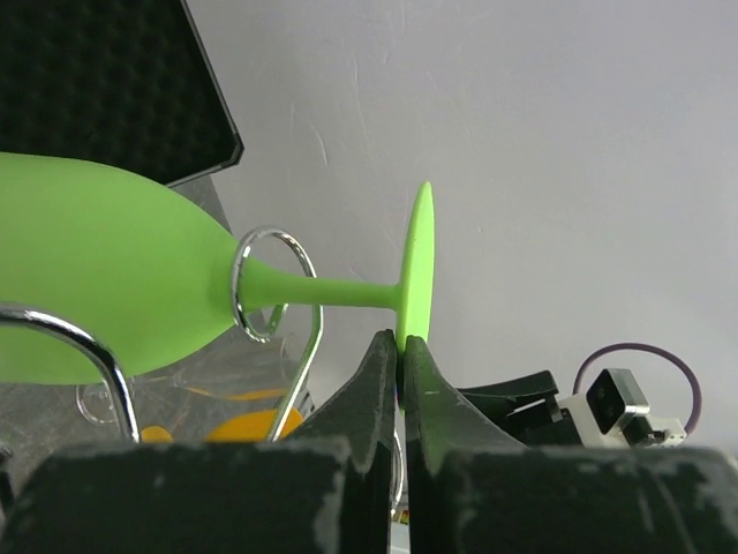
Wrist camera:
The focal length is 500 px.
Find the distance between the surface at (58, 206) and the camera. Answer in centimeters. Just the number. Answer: 15
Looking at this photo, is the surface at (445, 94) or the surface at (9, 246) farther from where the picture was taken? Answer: surface at (445, 94)
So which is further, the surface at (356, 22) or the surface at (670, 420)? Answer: surface at (356, 22)
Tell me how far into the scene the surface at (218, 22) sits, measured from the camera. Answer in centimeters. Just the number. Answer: 71
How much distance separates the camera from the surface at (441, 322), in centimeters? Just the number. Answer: 80
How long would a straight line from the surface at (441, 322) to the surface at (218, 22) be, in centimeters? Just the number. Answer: 55
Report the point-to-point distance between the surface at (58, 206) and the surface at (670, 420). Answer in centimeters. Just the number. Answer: 41
